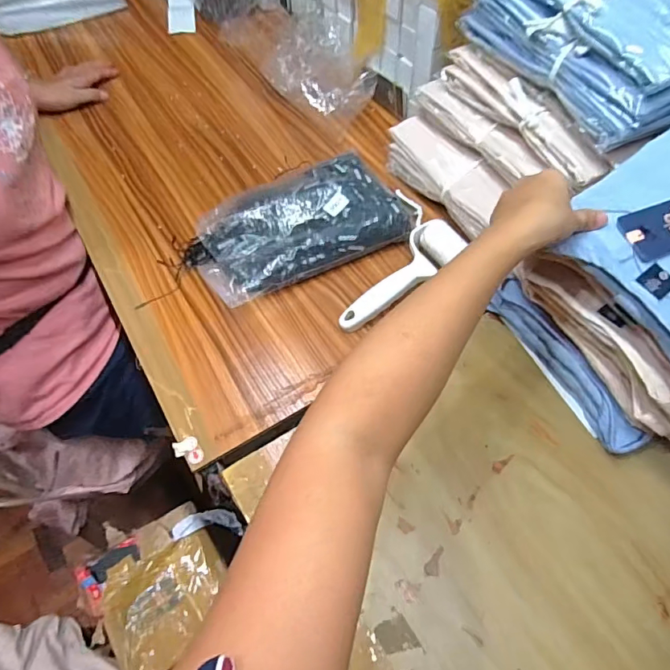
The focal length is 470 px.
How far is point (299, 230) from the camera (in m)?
0.578
